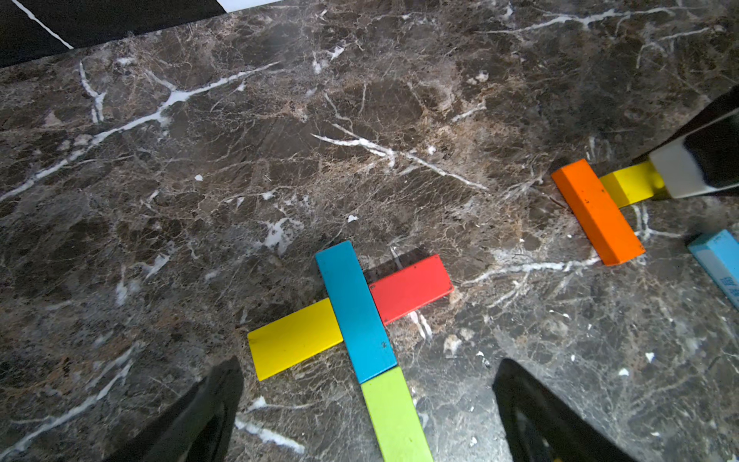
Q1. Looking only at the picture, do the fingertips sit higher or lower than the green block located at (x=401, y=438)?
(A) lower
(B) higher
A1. B

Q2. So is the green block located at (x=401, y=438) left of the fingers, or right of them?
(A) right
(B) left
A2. A

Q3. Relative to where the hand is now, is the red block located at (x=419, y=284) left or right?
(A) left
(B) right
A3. B

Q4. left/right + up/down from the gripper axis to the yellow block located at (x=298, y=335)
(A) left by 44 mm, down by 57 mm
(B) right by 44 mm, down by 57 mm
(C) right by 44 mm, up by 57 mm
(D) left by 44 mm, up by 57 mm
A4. A

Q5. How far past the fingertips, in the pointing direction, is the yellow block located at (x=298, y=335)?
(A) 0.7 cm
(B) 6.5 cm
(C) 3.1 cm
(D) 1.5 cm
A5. B

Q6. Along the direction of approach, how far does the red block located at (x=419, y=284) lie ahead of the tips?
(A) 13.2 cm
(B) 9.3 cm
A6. B

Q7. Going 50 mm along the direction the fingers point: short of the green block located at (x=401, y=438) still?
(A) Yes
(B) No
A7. B

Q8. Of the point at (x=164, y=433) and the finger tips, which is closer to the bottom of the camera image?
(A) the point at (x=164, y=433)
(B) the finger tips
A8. A

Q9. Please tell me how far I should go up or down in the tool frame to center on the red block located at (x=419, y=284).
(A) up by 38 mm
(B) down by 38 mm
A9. B

